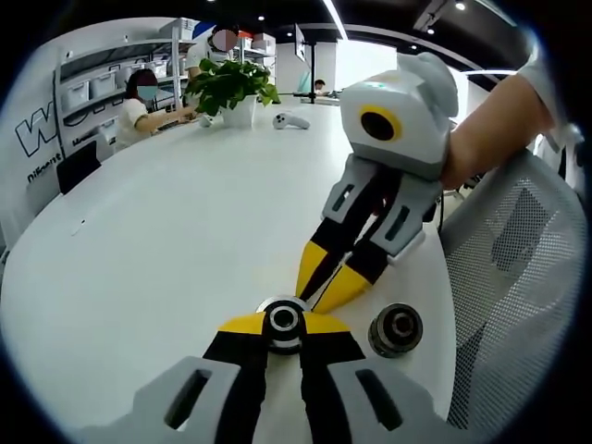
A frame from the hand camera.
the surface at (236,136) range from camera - 21.7 inches
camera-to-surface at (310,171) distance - 13.4 inches
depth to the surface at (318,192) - 11.1 inches
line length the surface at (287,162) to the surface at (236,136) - 11.3 inches
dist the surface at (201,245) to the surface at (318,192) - 7.0 inches
